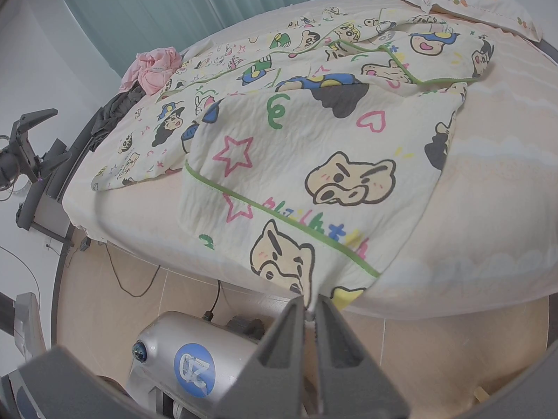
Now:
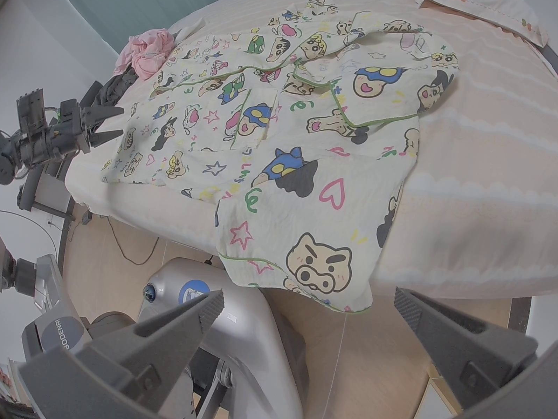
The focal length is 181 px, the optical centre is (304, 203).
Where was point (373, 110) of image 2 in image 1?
[435, 68]
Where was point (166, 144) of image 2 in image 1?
[170, 137]
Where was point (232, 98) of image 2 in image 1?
[257, 77]
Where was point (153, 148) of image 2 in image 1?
[153, 143]
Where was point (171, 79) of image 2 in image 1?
[180, 84]
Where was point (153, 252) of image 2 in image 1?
[151, 283]
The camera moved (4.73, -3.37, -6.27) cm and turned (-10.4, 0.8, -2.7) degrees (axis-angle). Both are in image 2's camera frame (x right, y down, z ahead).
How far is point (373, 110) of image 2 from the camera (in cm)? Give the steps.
Match in image 1: (435, 68)
Lens distortion: too large to triangulate
Depth by eye ≈ 14.1 cm
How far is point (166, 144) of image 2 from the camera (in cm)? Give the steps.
Match in image 1: (170, 137)
Lens distortion: too large to triangulate
Depth by eye ≈ 22.8 cm
